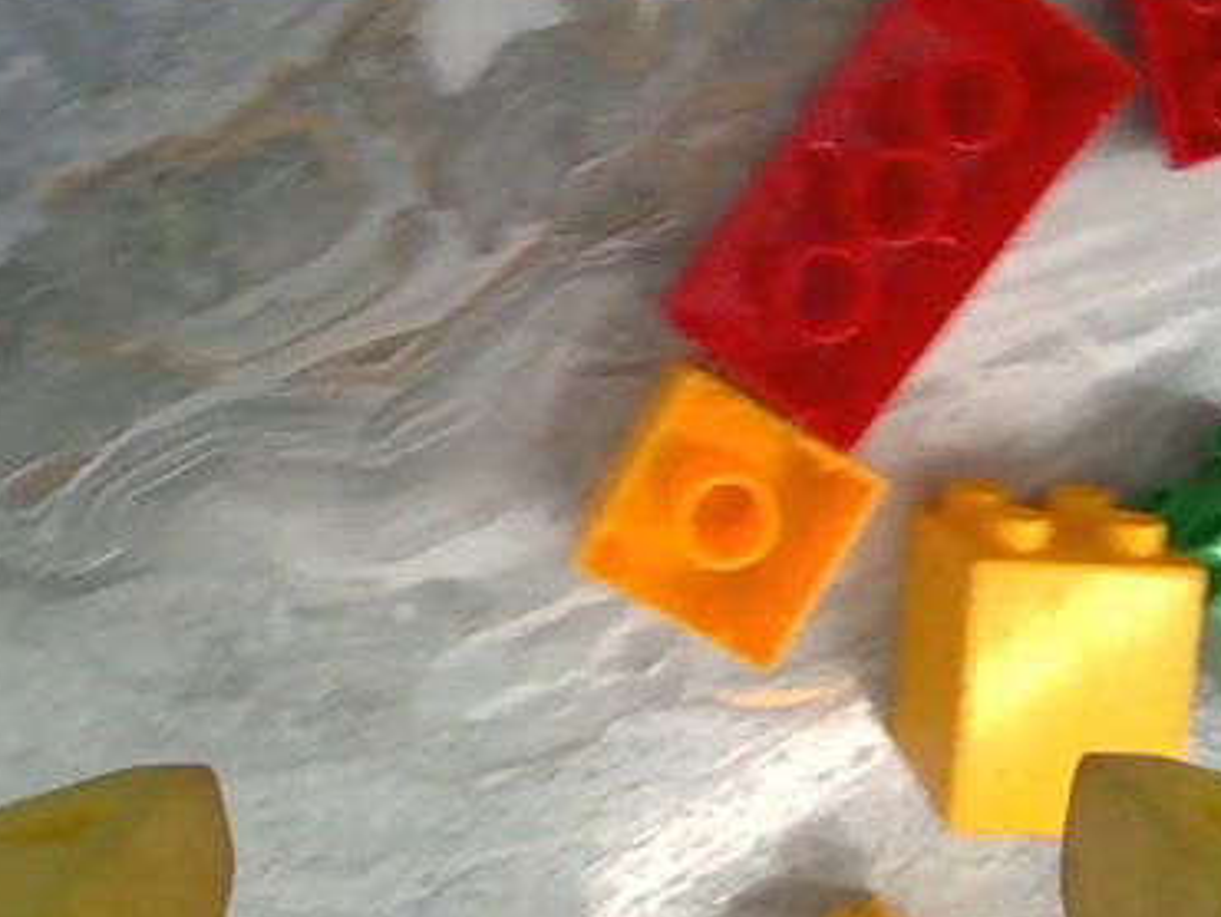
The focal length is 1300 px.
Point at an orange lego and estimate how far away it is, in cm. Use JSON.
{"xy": [727, 519], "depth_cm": 17.8}
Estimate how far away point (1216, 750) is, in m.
0.21
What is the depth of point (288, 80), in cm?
18.7
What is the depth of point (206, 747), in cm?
19.8
